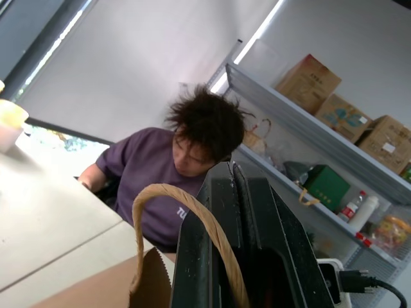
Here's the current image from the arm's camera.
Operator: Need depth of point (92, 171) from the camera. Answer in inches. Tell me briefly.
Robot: Roughly 36.3 inches from the viewpoint.
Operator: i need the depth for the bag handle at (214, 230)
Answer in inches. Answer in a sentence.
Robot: I'd estimate 2.3 inches.
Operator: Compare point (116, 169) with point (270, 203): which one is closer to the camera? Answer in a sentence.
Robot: The closer one is point (270, 203).
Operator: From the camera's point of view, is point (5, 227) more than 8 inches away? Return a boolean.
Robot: true
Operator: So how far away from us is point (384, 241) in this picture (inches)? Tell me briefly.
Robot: Around 53.3 inches.
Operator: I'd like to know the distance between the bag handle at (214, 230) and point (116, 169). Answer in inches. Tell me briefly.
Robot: Looks like 37.5 inches.
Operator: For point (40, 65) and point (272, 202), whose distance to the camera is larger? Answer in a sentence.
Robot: The farther one is point (40, 65).
